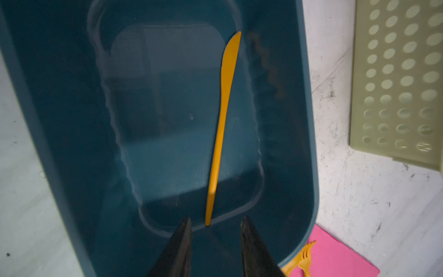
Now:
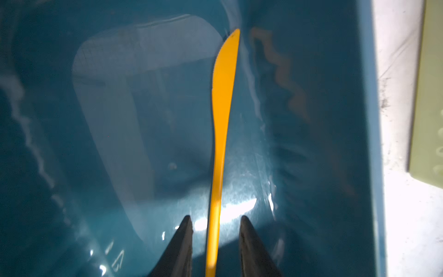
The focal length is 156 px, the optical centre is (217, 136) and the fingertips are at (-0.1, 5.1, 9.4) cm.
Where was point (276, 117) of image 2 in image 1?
[261, 87]
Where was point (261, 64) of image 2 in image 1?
[253, 54]
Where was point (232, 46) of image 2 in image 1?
[235, 41]
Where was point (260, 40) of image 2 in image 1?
[253, 40]
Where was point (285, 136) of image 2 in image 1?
[266, 99]
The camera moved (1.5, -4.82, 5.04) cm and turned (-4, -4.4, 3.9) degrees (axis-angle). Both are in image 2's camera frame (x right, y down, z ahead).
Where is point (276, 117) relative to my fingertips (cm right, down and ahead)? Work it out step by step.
Same point in image 1: (261, 87)
Lens distortion: small, but non-square pixels can throw off triangulation
Depth ~ 9.8 cm
Right of the camera = (x - centre x) * depth / focal length = (276 - 217) * 9.8 / 156 = 3.7 cm
Down from the camera = (y - centre y) * depth / focal length = (117 - 136) * 9.8 / 156 = -1.2 cm
From the fingertips = (right, down, depth) - fingertips = (3.7, -1.2, 9.8) - (-0.1, 5.1, 9.4) = (3.8, -6.3, 0.4) cm
Between the fingers? no
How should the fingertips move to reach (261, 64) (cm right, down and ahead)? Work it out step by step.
Same point in image 1: (253, 54)
Lens distortion: small, but non-square pixels can throw off triangulation
Depth ~ 9.5 cm
Right of the camera ~ 2.7 cm
Down from the camera ~ -4.1 cm
From the fingertips = (right, down, depth) - fingertips = (2.7, -4.1, 9.5) - (-0.1, 5.1, 9.4) = (2.8, -9.2, 0.1) cm
Between the fingers? no
